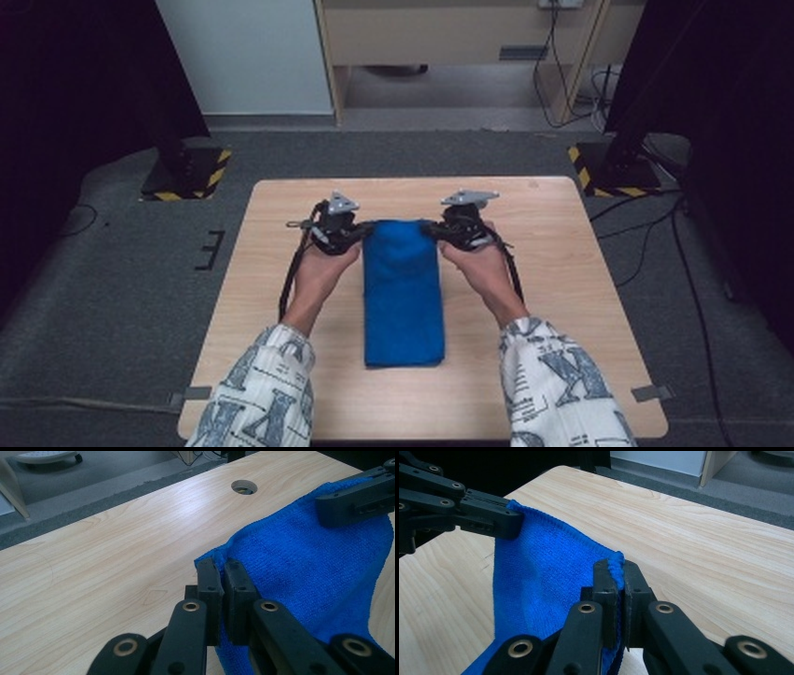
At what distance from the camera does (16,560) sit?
266 millimetres

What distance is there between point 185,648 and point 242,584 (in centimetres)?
3.8

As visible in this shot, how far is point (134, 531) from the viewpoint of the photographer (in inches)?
11.89

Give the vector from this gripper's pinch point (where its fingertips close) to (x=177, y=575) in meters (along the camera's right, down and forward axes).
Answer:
(-0.035, 0.008, 0.143)

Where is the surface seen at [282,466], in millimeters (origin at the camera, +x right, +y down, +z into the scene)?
(180, -206, 430)

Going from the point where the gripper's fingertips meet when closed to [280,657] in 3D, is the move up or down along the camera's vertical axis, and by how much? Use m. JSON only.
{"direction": "down", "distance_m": 0.016}

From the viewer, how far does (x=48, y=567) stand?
26.0 centimetres

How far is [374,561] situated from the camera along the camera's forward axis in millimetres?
136

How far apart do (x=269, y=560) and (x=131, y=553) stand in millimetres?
210

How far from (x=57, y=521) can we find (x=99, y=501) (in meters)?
0.266

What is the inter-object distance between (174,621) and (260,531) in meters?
0.078

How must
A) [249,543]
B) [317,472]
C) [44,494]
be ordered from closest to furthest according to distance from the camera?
[249,543] < [317,472] < [44,494]

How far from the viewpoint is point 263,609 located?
0.216ft

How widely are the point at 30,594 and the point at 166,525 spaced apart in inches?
7.56

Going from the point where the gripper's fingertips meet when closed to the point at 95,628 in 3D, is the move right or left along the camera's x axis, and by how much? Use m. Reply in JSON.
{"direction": "left", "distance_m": 0.119}

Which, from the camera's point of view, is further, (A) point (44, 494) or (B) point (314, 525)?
(A) point (44, 494)

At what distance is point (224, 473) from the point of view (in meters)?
0.406

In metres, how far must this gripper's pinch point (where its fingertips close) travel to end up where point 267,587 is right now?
0.031

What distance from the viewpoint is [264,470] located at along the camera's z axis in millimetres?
417

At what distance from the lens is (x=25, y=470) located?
1.447 metres

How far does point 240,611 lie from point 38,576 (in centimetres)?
27.7

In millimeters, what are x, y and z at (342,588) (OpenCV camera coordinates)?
(99, 17, 137)

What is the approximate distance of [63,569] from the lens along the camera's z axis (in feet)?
0.849

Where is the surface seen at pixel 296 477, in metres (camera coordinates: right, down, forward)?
(0.199, -0.172, 0.404)

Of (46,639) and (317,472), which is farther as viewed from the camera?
(317,472)

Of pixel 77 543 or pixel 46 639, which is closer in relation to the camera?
pixel 46 639

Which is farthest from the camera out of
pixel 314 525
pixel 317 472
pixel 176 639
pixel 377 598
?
pixel 317 472
